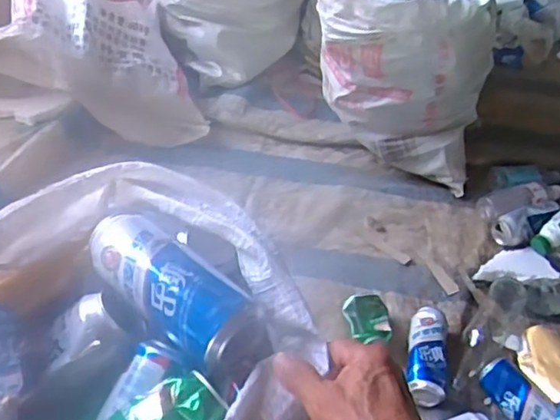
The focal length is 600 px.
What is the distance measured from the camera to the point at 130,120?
1356 millimetres

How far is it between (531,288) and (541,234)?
0.445 feet

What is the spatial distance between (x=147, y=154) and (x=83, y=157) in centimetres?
14.7

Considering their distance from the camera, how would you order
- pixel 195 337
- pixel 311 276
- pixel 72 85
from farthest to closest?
1. pixel 72 85
2. pixel 311 276
3. pixel 195 337

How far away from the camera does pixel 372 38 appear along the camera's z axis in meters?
1.168

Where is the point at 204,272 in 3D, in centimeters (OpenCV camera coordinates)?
(-6.0, 5.1, 48.6)

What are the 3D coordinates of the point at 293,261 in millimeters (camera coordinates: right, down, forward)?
(28, 103, 1201)

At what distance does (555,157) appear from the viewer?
1.438 metres

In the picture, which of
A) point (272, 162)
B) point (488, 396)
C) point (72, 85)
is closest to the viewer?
point (488, 396)

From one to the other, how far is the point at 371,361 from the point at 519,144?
1.245m

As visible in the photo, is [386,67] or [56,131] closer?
[386,67]

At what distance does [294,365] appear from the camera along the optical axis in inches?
17.08

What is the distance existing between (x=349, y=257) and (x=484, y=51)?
0.548 m

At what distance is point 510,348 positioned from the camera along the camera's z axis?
3.462ft

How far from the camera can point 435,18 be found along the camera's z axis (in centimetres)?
110.9

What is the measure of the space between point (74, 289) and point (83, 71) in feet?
2.812

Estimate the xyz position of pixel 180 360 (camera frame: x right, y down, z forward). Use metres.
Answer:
(-0.077, 0.117, 0.473)

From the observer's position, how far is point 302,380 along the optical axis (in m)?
0.418

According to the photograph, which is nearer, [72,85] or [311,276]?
[311,276]

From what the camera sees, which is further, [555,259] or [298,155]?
[298,155]

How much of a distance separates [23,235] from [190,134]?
91.7cm

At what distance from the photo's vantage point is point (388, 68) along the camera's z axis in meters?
1.220

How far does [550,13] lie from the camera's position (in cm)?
193.1
